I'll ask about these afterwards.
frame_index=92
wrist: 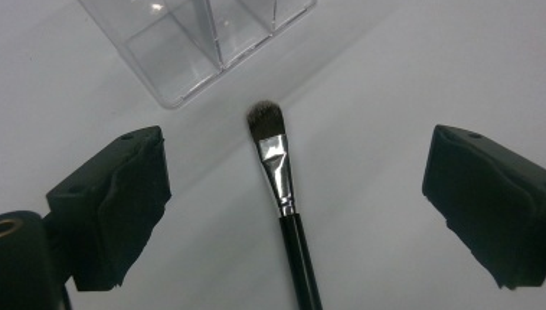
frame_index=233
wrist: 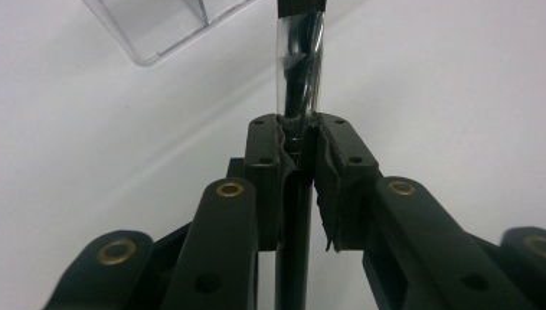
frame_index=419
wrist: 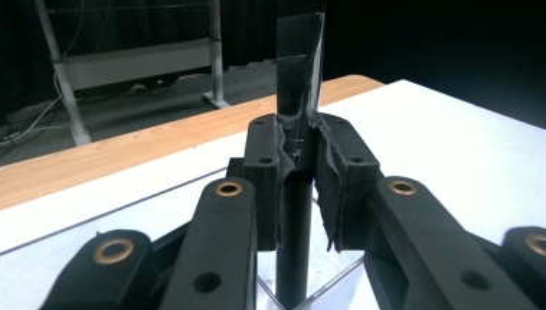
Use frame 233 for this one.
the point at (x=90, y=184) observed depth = 0.15 m
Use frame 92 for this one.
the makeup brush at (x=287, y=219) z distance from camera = 0.17 m
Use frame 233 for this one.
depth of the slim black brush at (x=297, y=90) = 0.09 m
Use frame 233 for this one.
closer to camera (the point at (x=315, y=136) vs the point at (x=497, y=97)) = The point at (x=315, y=136)
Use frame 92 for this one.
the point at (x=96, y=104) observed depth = 0.19 m
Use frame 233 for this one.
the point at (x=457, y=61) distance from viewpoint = 0.17 m
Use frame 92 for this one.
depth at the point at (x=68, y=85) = 0.19 m
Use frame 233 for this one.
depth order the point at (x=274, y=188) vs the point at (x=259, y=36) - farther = The point at (x=259, y=36)
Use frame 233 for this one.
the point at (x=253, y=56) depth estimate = 0.17 m
